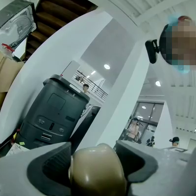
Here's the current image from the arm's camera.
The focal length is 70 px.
The real-world distance between point x=150, y=90 and point x=57, y=72 is approximately 6359 millimetres.
The real-world distance between point x=91, y=140 and point x=119, y=130 is approximately 268 millimetres.
The real-world distance between point x=92, y=116 and point x=31, y=68 is approximately 918 millimetres.
The front-to-back separation from point x=119, y=130 back to point x=103, y=93 is 4938 millimetres.
